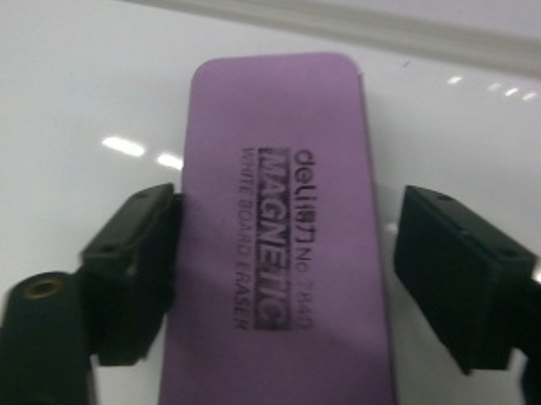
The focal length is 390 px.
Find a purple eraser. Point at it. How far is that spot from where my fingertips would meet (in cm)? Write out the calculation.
Where the fingertips would meet: at (279, 214), depth ≈ 11.2 cm
Purple eraser: at (278, 338), depth ≈ 7.8 cm
Forward = object depth − fingertip depth = 7.8 − 11.2 = -3.4 cm
Right of the fingertips ≈ -0.3 cm
Down from the fingertips ≈ 2.3 cm
Straight-line distance = √(forward² + right² + down²) = √((-3.4)² + (-0.3)² + 2.3²) = 4.1 cm
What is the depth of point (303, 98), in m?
0.095
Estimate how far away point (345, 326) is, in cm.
7.8
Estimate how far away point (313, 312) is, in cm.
7.9
